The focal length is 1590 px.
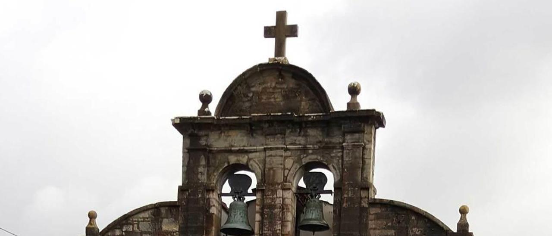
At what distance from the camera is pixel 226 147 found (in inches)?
1214

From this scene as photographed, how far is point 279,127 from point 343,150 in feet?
4.49

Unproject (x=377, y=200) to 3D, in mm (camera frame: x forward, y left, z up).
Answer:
(29750, -1899, -1545)

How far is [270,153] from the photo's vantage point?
30.5 metres

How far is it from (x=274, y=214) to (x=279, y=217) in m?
0.11

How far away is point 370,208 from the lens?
29.8m

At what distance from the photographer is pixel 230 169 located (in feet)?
102

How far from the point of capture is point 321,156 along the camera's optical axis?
3028cm

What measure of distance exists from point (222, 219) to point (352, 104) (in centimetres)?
352

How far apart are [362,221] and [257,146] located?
8.55 ft

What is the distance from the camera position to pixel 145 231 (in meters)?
30.8

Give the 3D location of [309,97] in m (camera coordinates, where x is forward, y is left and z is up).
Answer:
(30.91, -0.65, 0.39)

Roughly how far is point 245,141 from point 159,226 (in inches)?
92.1

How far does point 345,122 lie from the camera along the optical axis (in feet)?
98.9

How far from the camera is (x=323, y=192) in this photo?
101ft

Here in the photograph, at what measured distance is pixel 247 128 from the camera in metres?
30.8

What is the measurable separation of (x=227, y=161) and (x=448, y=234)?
4.60 metres

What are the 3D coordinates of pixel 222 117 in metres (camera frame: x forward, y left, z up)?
(31.02, 1.05, 0.01)
